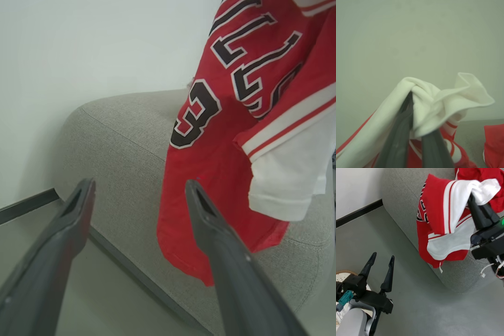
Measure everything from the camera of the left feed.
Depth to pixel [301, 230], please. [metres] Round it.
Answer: 0.33
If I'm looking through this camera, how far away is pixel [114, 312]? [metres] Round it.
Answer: 0.44
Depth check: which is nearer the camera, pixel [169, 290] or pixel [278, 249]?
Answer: pixel [278, 249]
